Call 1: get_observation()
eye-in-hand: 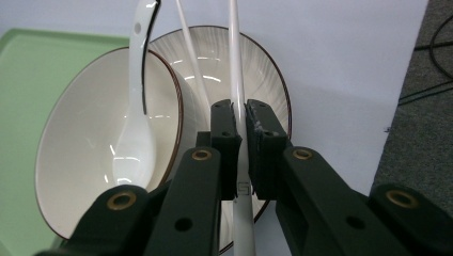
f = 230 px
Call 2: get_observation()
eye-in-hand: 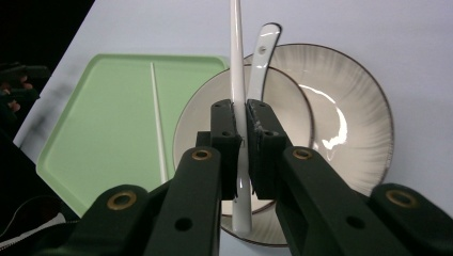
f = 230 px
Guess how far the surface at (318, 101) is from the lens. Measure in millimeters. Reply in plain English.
Approximately 216 millimetres.

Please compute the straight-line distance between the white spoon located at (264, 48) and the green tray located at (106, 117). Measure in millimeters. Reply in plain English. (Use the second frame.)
Just about 333 millimetres.

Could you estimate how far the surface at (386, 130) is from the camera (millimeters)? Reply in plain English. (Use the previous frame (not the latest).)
Maybe 141 millimetres.

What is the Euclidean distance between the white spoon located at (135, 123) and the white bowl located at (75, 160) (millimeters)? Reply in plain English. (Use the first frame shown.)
It comes to 52 millimetres.

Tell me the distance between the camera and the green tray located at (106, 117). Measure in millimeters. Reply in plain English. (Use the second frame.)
It's about 402 millimetres away.

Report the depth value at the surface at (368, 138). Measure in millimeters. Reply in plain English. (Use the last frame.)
Estimated at 179 millimetres.

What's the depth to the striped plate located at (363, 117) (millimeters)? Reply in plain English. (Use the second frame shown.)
The striped plate located at (363, 117) sits about 186 millimetres away.

